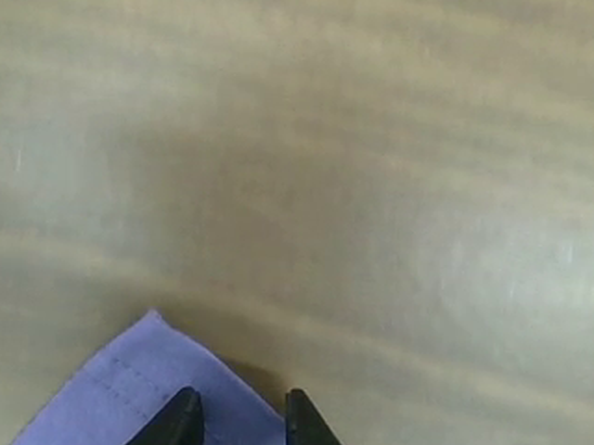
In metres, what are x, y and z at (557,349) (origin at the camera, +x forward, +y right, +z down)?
(0.158, 0.057, 0.028)

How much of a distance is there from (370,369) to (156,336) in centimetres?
4.6

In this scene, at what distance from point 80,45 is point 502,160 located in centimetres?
8.8

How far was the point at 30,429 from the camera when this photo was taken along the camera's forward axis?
14.5 centimetres

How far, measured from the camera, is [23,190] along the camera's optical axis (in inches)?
5.69

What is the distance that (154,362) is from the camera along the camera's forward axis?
0.481 ft

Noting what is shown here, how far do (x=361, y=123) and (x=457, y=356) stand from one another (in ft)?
0.176

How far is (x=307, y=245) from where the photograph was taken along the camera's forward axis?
0.496 feet

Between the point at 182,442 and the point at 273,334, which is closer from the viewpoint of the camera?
the point at 182,442

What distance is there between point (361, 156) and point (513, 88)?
3.4 centimetres

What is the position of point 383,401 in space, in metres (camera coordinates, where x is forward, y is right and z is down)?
(0.154, 0.019, 0.039)

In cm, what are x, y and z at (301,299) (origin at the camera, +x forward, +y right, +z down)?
(15.1, 0.1, 1.6)

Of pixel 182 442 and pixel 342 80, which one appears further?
pixel 342 80

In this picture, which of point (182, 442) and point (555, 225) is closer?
point (182, 442)

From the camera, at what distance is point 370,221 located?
152 millimetres

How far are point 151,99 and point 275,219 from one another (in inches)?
1.35

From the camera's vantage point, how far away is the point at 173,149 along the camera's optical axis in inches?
5.80

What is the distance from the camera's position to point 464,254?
0.155m

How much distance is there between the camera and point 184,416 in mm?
122

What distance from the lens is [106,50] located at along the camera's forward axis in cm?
14.5

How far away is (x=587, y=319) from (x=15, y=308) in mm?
121
